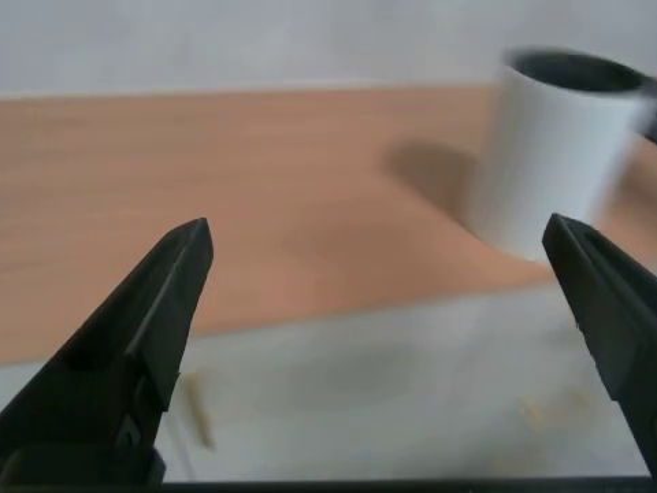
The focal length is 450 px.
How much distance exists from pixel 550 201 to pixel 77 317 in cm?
48.5

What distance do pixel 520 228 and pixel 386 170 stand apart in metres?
0.24

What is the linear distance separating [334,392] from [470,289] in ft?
0.79

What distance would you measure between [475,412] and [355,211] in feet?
1.52

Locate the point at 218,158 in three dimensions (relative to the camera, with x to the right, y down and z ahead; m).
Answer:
(-0.163, -0.131, 0.667)

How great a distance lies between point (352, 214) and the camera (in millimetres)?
574

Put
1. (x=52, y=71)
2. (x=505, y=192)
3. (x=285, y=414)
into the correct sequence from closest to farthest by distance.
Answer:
1. (x=505, y=192)
2. (x=285, y=414)
3. (x=52, y=71)

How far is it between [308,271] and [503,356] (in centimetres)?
35.2

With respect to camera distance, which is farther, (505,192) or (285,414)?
(285,414)

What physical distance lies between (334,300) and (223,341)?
118 mm

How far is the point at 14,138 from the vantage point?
685 millimetres

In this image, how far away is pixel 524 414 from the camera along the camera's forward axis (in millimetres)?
845

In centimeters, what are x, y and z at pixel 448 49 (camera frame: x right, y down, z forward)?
(26.0, -42.6, 95.4)

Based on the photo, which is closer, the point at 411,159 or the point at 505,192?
the point at 505,192

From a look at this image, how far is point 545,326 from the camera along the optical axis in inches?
23.87

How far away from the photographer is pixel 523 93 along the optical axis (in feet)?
1.41

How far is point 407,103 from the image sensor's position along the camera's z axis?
88.8 centimetres

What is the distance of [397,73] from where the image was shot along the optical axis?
965 millimetres

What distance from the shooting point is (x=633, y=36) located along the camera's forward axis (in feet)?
3.40

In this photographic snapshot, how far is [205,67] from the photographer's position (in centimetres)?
87.3

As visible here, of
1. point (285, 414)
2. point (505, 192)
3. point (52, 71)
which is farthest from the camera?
point (52, 71)

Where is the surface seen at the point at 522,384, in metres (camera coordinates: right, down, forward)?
(0.330, 0.234, 0.735)

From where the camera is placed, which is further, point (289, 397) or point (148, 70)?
point (148, 70)
